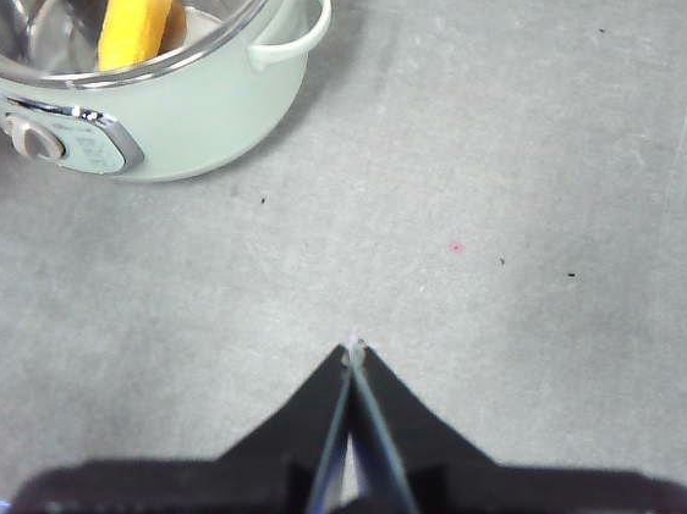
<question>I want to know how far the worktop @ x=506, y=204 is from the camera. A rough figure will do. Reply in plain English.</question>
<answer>It's 445 millimetres away.</answer>
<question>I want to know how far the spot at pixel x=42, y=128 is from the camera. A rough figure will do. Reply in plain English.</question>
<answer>It's 359 millimetres away.</answer>
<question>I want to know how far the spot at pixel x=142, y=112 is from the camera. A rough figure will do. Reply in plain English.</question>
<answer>It's 354 millimetres away.</answer>
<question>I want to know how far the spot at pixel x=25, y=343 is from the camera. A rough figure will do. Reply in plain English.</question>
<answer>It's 412 millimetres away.</answer>
